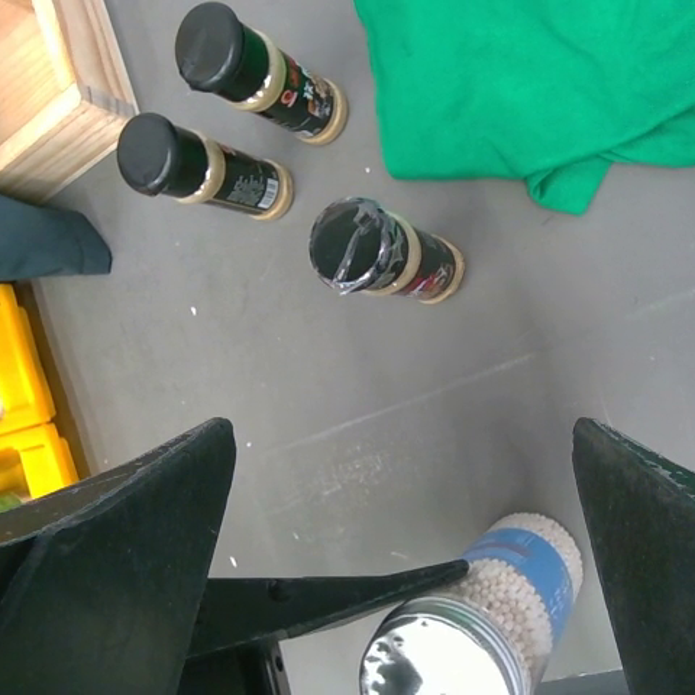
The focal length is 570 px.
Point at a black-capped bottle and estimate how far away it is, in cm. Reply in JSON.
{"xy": [225, 58], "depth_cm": 26.5}
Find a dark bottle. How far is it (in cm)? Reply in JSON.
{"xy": [367, 249], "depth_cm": 24.0}
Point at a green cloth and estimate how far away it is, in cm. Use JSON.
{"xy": [540, 93], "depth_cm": 29.4}
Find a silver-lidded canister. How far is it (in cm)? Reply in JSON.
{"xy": [482, 636], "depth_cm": 18.7}
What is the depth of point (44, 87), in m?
0.462
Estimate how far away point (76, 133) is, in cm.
40.6
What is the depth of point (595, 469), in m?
0.128
